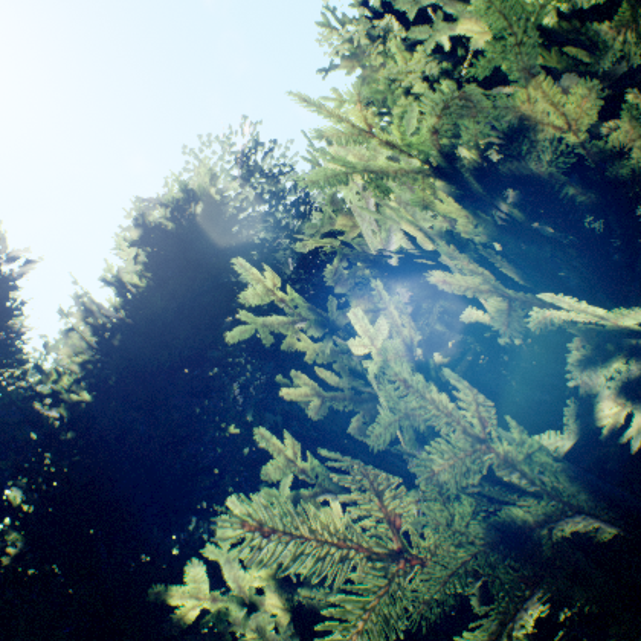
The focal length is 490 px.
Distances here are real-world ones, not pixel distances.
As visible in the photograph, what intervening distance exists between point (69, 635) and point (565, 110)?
34.8 feet

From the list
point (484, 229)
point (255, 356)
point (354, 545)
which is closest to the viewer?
point (354, 545)

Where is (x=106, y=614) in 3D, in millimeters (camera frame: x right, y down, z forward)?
(-3842, 5153, 9436)

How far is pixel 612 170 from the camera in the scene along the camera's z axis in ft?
11.7

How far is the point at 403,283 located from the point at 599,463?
7.54ft

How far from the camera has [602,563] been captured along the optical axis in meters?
2.52

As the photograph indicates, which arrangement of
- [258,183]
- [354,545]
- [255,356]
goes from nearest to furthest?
[354,545] < [255,356] < [258,183]

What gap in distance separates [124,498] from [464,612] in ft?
22.7

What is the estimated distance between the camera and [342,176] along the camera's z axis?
3.33 metres

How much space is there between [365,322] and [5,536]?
9224 millimetres

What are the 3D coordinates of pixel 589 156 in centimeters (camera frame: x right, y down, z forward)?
(209, -129, 368)

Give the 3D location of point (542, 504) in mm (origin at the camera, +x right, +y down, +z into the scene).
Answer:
(1166, 942, 2739)

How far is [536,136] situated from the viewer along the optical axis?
371 centimetres

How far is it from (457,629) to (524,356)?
2994mm

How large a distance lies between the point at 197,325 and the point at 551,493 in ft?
36.6

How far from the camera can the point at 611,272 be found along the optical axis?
4168mm

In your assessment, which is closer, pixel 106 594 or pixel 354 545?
pixel 354 545

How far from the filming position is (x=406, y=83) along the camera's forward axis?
7.64 m

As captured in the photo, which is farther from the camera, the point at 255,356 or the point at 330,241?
the point at 255,356

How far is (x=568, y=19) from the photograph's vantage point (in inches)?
197

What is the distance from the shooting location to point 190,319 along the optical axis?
12492 millimetres

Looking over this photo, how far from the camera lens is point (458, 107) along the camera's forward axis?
376 centimetres

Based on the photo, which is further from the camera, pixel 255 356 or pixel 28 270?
pixel 255 356
